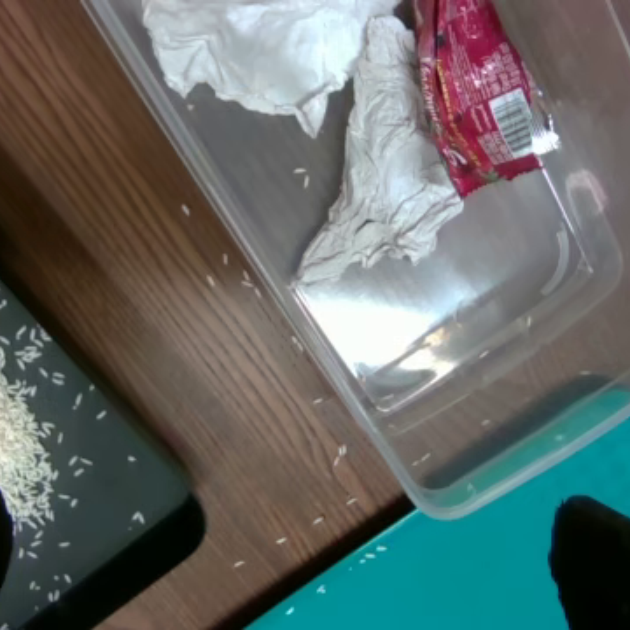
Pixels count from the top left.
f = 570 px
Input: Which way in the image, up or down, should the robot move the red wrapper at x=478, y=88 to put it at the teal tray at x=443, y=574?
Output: down
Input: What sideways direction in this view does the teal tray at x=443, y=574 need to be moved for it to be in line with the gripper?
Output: left
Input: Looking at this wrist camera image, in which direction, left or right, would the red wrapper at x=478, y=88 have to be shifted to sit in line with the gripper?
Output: left
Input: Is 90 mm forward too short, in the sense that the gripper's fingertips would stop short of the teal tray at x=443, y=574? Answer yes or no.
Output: yes
